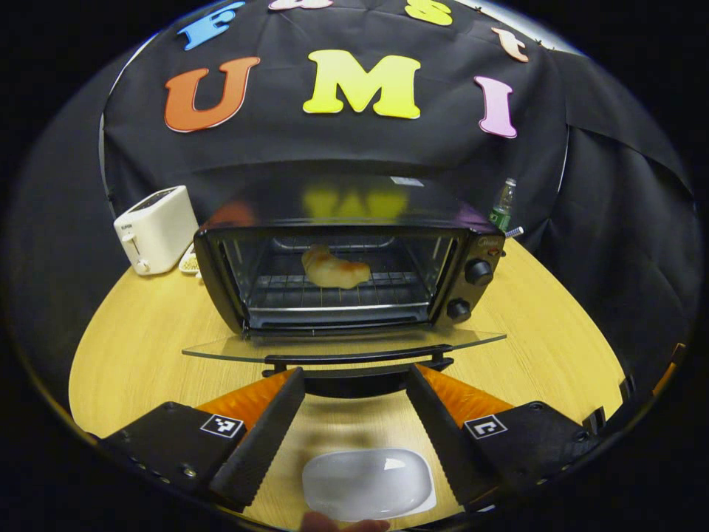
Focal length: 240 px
- Give me the range from the camera to the black electric oven at column 314, row 205. Measure in m.
- 0.246 meters
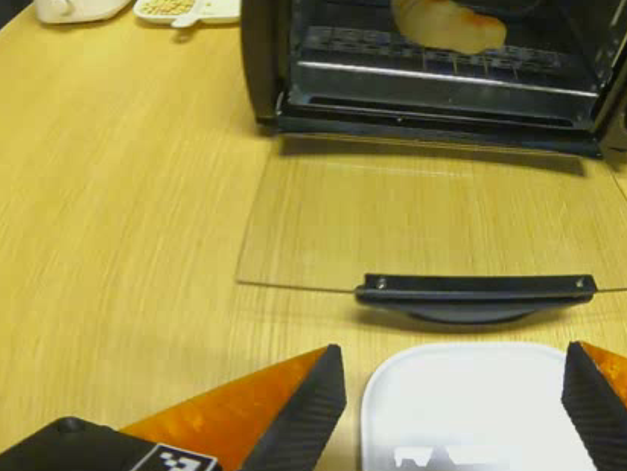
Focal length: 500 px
- Give me the range from the camera to the black electric oven at column 442, row 11. Measure in m.
- 0.329 meters
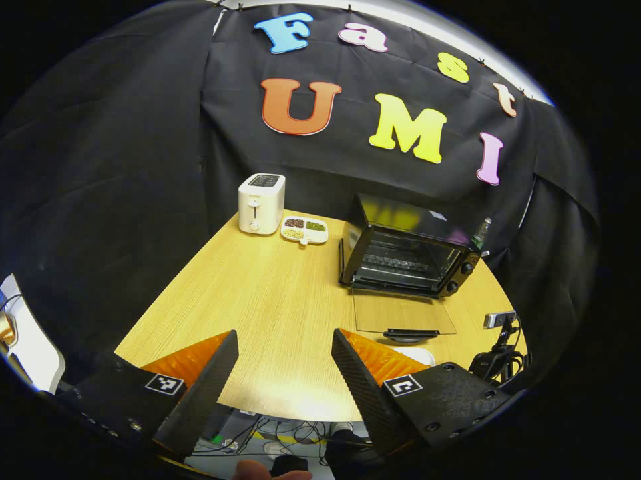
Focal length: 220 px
- Give me the range from the camera to the wooden table at column 266, row 299. Measure in m.
- 0.433 meters
